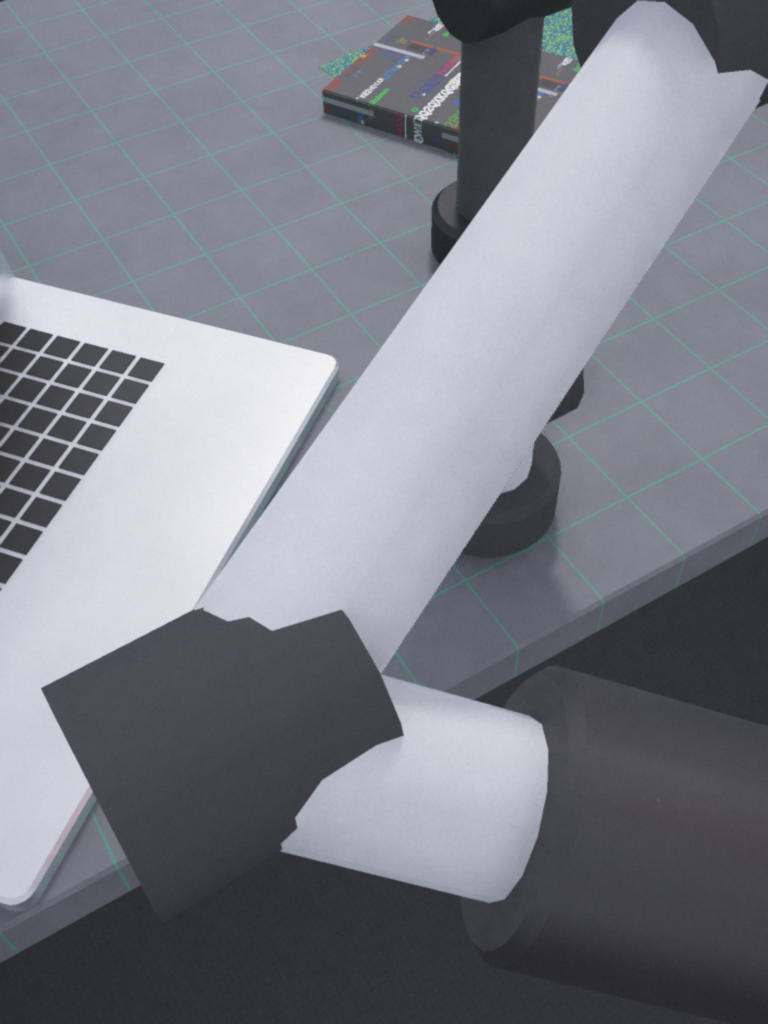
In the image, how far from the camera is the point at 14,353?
2.137 feet

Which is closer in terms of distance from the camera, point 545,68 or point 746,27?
point 746,27

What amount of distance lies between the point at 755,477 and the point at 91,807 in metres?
0.38

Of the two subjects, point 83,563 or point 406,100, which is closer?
point 83,563

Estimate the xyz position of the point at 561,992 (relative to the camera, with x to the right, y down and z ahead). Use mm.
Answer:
(202, 547, 1247)

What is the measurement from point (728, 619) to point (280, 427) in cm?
111.2

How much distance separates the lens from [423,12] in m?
0.93

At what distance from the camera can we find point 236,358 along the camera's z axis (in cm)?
64.6

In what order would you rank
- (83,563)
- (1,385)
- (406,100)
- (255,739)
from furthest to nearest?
(406,100), (1,385), (83,563), (255,739)

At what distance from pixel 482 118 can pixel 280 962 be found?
1006 millimetres

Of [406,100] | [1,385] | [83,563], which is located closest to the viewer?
[83,563]

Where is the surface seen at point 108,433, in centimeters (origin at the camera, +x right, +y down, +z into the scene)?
(-15.3, -4.4, 60.8)

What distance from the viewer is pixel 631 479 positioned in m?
0.59

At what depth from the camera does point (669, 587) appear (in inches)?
22.76

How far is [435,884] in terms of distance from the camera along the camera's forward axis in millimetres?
248

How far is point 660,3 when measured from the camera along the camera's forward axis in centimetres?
27.9

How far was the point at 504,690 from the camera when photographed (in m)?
1.49

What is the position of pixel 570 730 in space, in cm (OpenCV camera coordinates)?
(4.1, 4.8, 24.0)

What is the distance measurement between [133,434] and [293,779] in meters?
0.41

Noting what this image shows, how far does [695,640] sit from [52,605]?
117.3 cm

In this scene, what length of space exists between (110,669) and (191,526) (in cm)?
33.7

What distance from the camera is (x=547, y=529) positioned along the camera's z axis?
56.9cm
